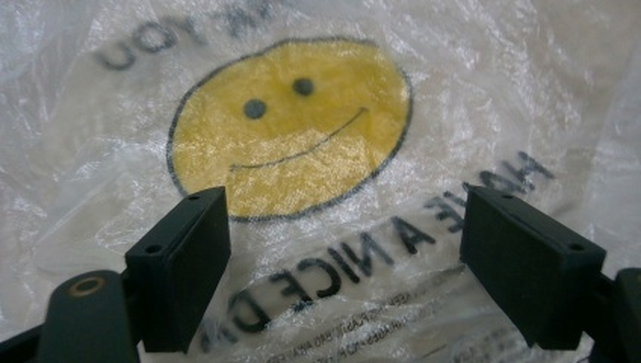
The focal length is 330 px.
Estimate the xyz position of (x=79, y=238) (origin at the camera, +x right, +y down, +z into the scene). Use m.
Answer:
(-0.088, 0.021, 0.119)

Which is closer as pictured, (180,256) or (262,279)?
(180,256)

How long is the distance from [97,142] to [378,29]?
0.424ft

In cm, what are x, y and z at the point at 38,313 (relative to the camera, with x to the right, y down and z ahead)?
(-8.4, 3.9, 9.7)

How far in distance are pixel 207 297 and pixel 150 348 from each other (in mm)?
16

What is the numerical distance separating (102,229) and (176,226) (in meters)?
0.068

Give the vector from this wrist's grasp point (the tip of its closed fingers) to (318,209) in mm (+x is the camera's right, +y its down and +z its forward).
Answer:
(-10, 3, 9)

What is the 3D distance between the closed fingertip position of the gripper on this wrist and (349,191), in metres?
0.012

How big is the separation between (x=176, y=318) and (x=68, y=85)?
0.125m

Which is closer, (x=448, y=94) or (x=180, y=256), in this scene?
(x=180, y=256)

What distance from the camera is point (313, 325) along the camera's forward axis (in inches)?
4.28

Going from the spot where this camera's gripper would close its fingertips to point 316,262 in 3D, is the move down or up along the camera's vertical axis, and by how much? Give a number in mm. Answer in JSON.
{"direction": "down", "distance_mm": 21}

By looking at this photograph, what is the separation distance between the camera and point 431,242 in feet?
0.334

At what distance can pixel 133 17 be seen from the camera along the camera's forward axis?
0.148 m

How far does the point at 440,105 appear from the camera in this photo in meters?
0.137

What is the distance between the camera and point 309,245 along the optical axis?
11.8cm

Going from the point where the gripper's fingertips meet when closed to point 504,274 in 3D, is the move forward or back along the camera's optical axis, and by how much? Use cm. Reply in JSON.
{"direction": "back", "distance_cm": 3.4}

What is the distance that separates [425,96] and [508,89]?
1.38 inches

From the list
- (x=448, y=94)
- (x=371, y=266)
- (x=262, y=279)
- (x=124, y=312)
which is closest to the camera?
(x=124, y=312)

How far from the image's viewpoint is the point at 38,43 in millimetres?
144

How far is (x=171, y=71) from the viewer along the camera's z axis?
0.143m

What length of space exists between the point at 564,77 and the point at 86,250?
0.202 m

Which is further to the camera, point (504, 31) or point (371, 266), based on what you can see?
point (504, 31)

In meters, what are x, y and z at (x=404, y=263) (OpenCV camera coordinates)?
(0.030, 0.029, 0.117)

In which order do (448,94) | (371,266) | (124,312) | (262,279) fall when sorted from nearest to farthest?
(124,312) → (262,279) → (371,266) → (448,94)

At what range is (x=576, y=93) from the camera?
0.137 m

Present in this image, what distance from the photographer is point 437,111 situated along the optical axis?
137 mm
